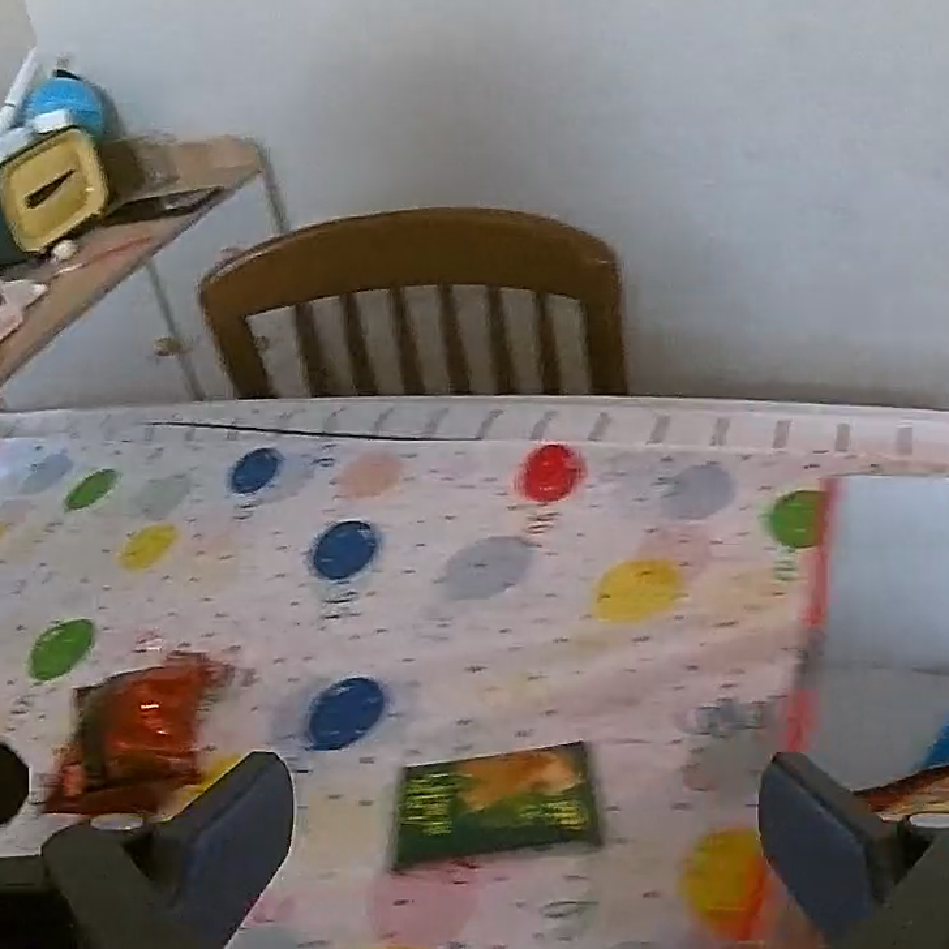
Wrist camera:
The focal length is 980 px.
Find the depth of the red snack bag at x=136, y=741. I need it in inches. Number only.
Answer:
16.0
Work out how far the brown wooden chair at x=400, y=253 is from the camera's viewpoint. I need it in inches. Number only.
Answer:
36.3
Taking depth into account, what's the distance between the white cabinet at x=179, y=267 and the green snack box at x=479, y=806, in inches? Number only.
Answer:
36.1
